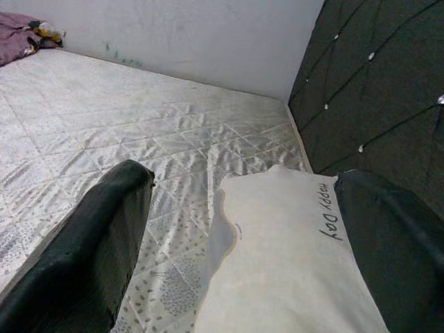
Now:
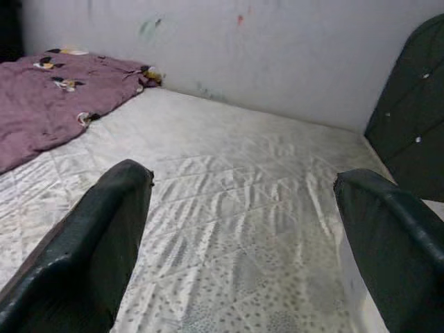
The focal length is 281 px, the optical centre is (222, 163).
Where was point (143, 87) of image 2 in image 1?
[36, 48]
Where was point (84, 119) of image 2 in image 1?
out of view
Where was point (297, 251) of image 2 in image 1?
[167, 239]
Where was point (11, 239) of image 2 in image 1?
out of view
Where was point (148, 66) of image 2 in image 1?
[39, 22]
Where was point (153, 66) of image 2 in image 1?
[46, 22]
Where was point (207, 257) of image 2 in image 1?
hidden
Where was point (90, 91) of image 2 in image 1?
out of view
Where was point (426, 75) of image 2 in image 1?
[336, 37]
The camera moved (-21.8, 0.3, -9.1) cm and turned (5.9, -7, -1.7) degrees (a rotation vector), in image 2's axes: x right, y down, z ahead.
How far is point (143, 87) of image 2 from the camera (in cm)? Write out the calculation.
Match in image 1: (36, 48)
Lens distortion: small
Without the rotation = (36, 48) rotated by (-5.9, 7, 1.7) degrees = (90, 83)
Disparity in x = 90 - 143 = -53 px
Pixels from centre = 90 - 222 = -132 px
Depth = (focal length × move right - pixels from centre × move ahead) / disparity = (281 × (-21.8) - (-132) × (-9.1)) / (-53) = (-6125.8 - 1201.2) / (-53) = -7327 / (-53) = 138.2 cm
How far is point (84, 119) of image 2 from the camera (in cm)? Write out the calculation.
Match in image 1: out of view, so can't triangulate
Depth by eye ≈ 96.4 cm
